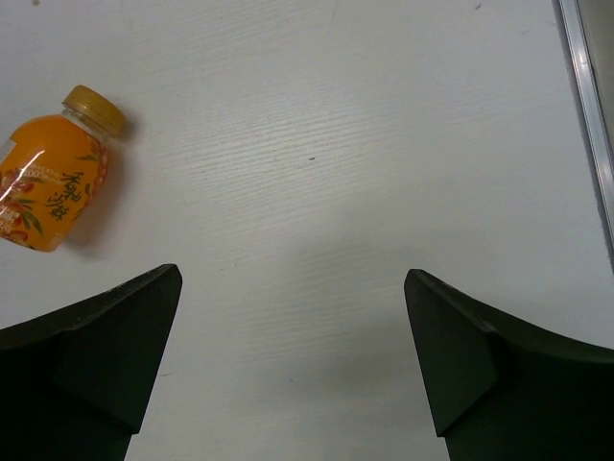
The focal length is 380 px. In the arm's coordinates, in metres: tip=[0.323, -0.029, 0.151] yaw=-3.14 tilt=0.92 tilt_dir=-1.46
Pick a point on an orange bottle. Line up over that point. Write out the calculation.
Orange bottle: pixel (54, 160)
Spot straight below the gripper: (324, 261)
Gap right in the image: about -0.179 m
Gap up in the image: about 0.068 m
Image right, in the arm's axes = (cos(yaw), sin(yaw)) = (cos(-3.14), sin(-3.14)) = (-1.000, -0.002)
Image up, in the arm's axes = (-sin(yaw), cos(yaw)) = (0.002, -1.000)
Move = gap right * image right + gap up * image up = -0.179 * (-1.000, -0.002) + 0.068 * (0.002, -1.000) = (0.179, -0.068) m
Target = tip + move = (0.323, -0.029) + (0.179, -0.068) = (0.502, -0.097) m
Length of the move = sqrt(0.179^2 + (-0.068)^2) = 0.191 m
Already lined up (within 0.02 m)? 0.191 >= 0.02, so no
